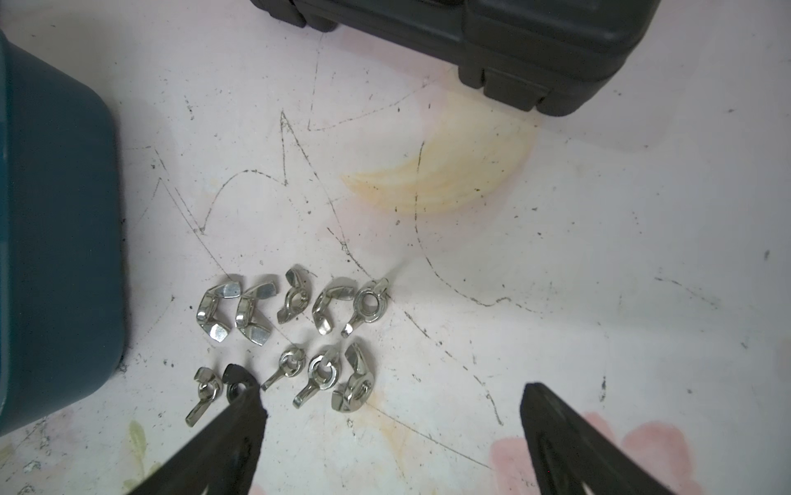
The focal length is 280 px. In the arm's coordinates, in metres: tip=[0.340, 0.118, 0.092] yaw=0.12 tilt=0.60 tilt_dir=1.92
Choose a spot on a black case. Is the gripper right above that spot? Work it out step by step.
Black case: at (539, 52)
Going straight down, the gripper lands at: (412, 346)
Error right in the picture ~ 0.060 m
Error up in the picture ~ 0.130 m
Picture right, in the arm's axes = (cos(yaw), sin(yaw)) = (cos(0.12), sin(0.12)) = (0.993, 0.120)
Picture up, in the arm's axes = (-sin(yaw), cos(yaw)) = (-0.120, 0.993)
Move = error right * picture right + error up * picture up = 0.060 * (0.993, 0.120) + 0.130 * (-0.120, 0.993) = (0.044, 0.136) m
New position = tip + move = (0.340, 0.118) + (0.044, 0.136) = (0.384, 0.254) m
Distance to move = sqrt(0.044**2 + 0.136**2) = 0.143 m
Lined up (within 0.02 m)? 0.143 >= 0.02, so no
